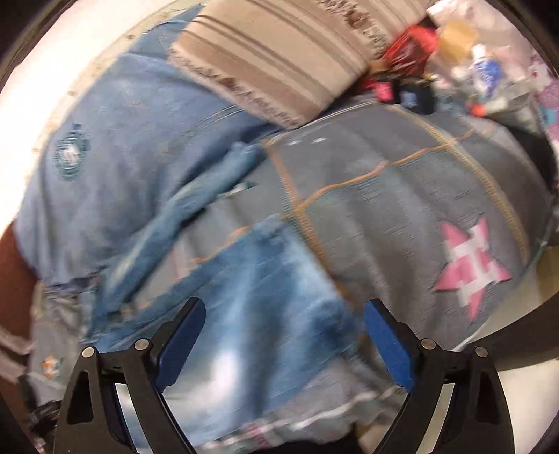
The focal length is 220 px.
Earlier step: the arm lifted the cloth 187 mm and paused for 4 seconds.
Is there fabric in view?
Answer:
Yes, there is.
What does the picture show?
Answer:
A gripper's two blue-padded fingers reach over rumpled blue and grey denim-like fabric, with a cushion and assorted small items behind it.
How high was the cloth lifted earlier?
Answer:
The cloth was lifted 187 mm.
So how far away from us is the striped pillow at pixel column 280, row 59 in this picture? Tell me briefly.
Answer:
25.0 cm, roughly.
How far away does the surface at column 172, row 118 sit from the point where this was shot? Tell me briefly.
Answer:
That's 37.0 cm.
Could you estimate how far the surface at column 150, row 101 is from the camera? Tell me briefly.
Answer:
Looks like 33.8 cm.
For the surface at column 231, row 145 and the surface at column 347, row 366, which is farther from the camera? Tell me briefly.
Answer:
It's the surface at column 231, row 145.
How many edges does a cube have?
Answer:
Twelve edges
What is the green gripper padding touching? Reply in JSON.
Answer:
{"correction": "The padding on the gripper fingers is blue, not green."}
